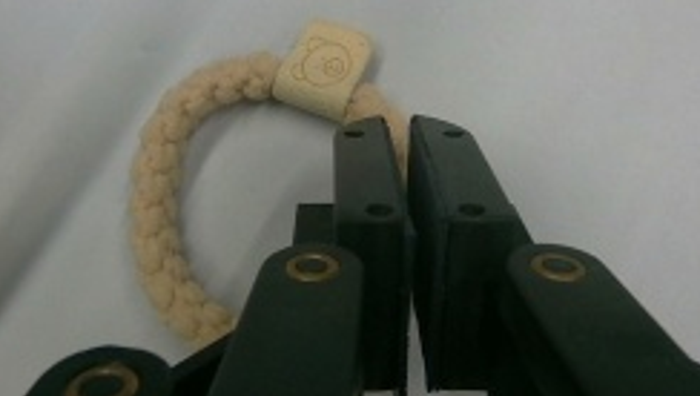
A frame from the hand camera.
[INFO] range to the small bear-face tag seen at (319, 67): 0.116 meters.
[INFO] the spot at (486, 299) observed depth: 0.079 meters.
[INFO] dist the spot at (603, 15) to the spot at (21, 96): 0.117 meters.
